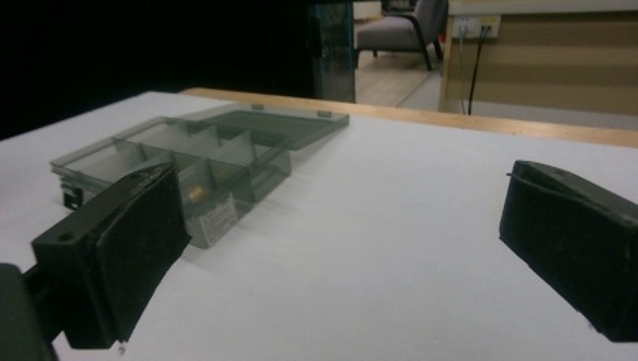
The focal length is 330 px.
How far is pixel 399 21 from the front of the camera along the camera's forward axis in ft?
9.96

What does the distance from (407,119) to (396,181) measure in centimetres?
19.4

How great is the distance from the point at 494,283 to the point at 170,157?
0.29m

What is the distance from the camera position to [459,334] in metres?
0.17

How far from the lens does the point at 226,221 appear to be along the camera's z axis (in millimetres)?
262

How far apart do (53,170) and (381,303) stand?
0.32 metres

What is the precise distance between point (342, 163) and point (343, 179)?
3.3 cm

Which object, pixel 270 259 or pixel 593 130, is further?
pixel 593 130

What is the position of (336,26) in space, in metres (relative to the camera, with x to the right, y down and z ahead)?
(0.092, -0.799, 1.693)

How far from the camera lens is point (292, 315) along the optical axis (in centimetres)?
19.4

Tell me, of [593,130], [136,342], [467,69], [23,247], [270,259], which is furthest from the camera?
[467,69]

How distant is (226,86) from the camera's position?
3.496 ft

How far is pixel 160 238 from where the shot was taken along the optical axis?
0.08 m

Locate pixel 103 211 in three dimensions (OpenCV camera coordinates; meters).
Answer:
(-0.042, 0.006, 0.063)

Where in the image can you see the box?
(181,158)

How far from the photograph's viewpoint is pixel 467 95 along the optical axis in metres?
1.47

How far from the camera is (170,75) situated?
873 mm
